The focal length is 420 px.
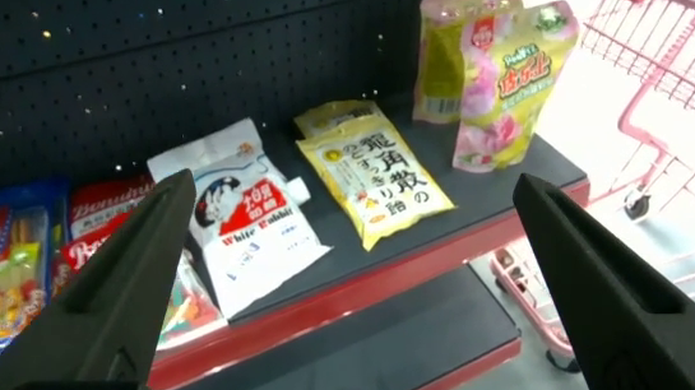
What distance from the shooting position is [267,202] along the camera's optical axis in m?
0.48

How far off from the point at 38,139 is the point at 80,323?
0.54 metres

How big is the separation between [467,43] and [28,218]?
546mm

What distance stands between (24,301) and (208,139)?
25.8cm

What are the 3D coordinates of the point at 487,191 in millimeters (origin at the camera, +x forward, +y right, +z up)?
(565, 185, 3)

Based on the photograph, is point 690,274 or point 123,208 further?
point 690,274

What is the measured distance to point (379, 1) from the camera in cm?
58.7

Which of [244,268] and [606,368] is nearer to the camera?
[606,368]

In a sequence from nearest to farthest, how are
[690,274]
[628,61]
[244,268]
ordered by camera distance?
[244,268] → [628,61] → [690,274]

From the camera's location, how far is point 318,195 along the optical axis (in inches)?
21.18

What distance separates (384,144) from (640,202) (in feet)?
3.08

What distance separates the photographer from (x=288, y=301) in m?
0.45

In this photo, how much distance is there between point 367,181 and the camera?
52.7 cm

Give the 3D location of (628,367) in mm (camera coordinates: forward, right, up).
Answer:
(84, 55, -34)

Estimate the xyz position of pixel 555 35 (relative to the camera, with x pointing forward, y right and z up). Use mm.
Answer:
(521, 250, 193)

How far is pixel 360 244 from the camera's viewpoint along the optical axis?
1.622 feet

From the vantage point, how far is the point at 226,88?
0.56 m

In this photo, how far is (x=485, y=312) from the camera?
87.2cm

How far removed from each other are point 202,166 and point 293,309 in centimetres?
20.9

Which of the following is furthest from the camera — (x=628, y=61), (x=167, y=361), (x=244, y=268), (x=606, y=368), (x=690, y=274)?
(x=690, y=274)

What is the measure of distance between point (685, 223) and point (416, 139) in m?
1.07

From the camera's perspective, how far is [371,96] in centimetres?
69.5

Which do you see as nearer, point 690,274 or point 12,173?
point 12,173
